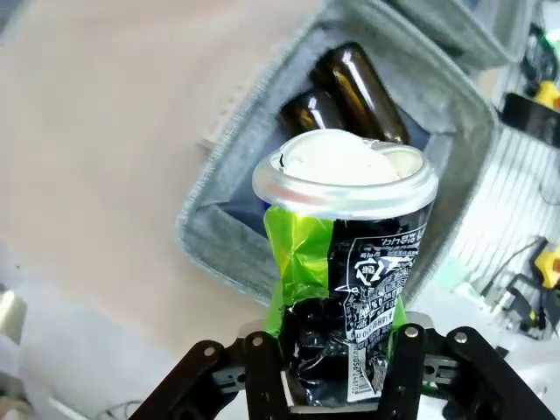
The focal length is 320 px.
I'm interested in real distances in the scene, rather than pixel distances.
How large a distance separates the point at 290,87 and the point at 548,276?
27.24 inches

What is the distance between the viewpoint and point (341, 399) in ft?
0.36

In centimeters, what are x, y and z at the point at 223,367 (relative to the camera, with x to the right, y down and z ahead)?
(-1.9, 5.1, 9.6)

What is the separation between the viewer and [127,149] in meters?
0.30

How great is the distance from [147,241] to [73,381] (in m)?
1.20

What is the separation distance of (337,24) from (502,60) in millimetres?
190

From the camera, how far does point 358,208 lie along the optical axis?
8.8 cm

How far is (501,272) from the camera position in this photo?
0.55 metres

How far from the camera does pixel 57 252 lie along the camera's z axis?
300 mm

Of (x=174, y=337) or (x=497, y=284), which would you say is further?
(x=497, y=284)

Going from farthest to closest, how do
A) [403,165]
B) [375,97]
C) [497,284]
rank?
[497,284] → [375,97] → [403,165]

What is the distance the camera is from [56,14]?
25.8 cm

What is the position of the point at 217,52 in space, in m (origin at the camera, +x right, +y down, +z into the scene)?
(-0.066, -0.171, 0.300)

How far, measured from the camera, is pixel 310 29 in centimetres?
24.1

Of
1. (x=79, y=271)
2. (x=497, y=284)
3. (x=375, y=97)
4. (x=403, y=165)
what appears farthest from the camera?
(x=497, y=284)

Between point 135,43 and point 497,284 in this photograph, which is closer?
point 135,43

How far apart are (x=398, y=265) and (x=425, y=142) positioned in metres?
0.30

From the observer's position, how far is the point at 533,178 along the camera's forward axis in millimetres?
545

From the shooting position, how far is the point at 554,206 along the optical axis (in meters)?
0.56

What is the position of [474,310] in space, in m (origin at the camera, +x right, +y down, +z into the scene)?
(0.348, 0.170, 0.476)

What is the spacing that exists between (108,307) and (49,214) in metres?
0.13

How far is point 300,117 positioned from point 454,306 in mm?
443

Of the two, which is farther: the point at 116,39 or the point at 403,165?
the point at 116,39
